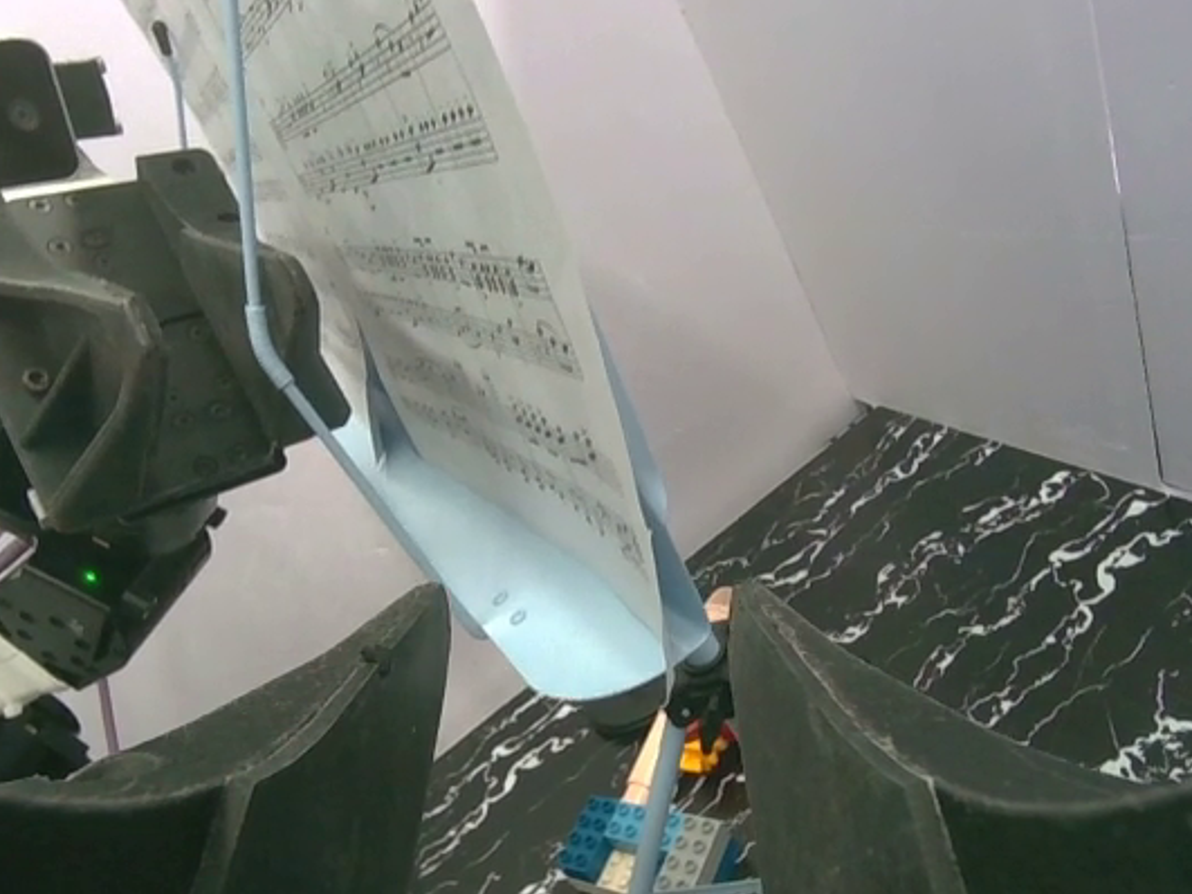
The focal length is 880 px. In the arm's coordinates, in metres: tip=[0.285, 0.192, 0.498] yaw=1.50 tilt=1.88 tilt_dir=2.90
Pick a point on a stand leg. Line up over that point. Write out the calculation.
Stand leg: pixel (667, 767)
Where the gripper would land: below the picture
Gap right in the picture ~ -0.091 m
Gap up in the picture ~ 0.218 m
Picture right, in the arm's axes = (cos(yaw), sin(yaw)) = (cos(1.50), sin(1.50)) = (0.071, 0.997)
Picture up, in the arm's axes = (-sin(yaw), cos(yaw)) = (-0.997, 0.071)
Move = gap right * picture right + gap up * picture up = -0.091 * (0.071, 0.997) + 0.218 * (-0.997, 0.071) = (-0.224, -0.075) m
New position = tip + move = (0.285, 0.192) + (-0.224, -0.075) = (0.061, 0.117) m
Distance to move = sqrt((-0.224)**2 + (-0.075)**2) = 0.236 m
Lined up to begin with (within 0.02 m)? 0.236 >= 0.02, so no
